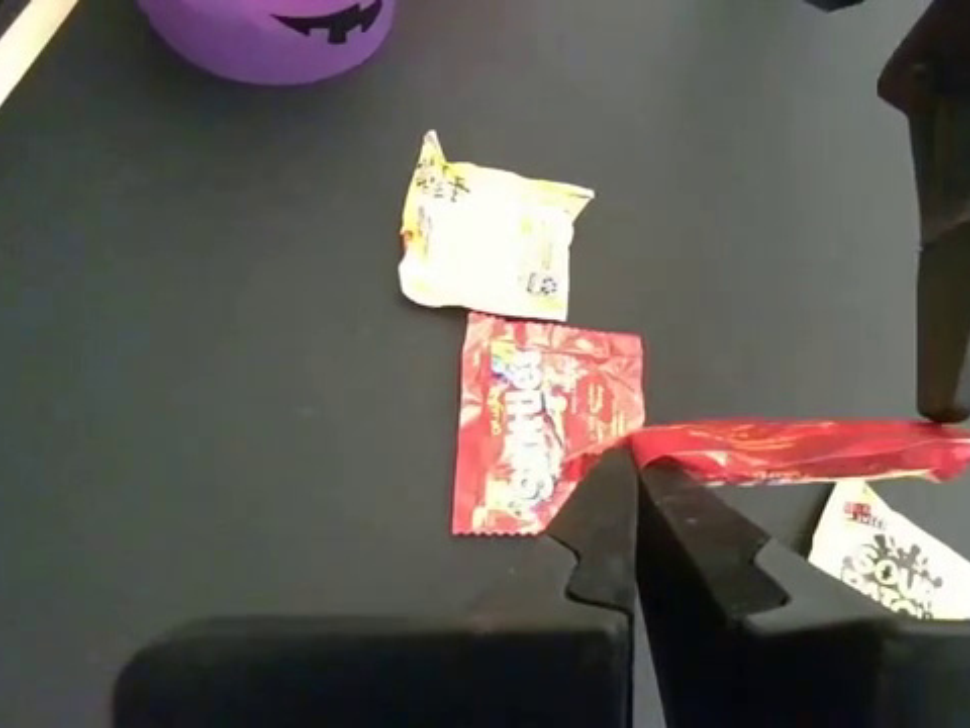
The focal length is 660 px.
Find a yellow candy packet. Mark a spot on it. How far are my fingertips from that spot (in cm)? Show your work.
Where the fingertips would meet: pixel (639, 479), depth ≈ 10.9 cm
Yellow candy packet: pixel (486, 229), depth ≈ 26.9 cm
Ahead = object depth - fingertip depth = 26.9 - 10.9 = 16.0 cm
Right of the fingertips ≈ -4.8 cm
Down from the fingertips ≈ -7.5 cm
Distance = √(ahead² + right² + down²) = √(16.0² + (-4.8)² + (-7.5)²) = 18.3 cm
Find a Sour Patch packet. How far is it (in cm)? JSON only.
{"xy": [554, 405], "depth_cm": 25.4}
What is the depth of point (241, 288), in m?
0.25
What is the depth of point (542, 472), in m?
0.24
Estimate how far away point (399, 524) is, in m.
0.23
